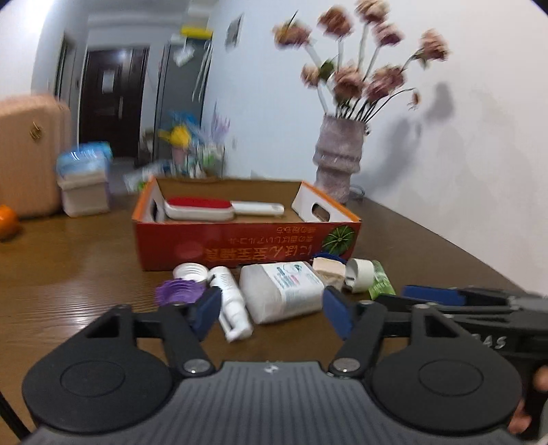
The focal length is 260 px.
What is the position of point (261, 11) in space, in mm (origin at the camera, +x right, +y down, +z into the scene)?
(-87, -1589, 1371)

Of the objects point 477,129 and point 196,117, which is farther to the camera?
point 196,117

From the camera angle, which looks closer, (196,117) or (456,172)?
(456,172)

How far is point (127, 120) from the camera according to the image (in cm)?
370.0

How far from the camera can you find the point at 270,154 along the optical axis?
1.455 m

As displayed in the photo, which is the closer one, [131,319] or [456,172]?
[131,319]

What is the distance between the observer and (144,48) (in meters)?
3.204

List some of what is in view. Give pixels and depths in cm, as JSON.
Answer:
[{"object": "white bottle", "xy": [281, 291], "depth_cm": 24.9}, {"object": "table", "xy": [69, 274], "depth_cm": 25.7}]

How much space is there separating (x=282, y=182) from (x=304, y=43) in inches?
12.13

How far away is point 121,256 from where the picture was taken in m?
0.319

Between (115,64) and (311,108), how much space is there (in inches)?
165.19

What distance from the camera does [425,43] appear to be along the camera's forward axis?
40.0 cm

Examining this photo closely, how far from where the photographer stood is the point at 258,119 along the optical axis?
5.074 ft

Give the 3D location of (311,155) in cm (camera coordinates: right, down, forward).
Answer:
(17.5, -33.1, 112.6)

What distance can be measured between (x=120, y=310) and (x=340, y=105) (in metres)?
0.645

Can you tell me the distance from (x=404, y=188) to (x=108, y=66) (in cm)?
481.0

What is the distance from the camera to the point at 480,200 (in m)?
0.491

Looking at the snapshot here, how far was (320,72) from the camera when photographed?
1.642 feet
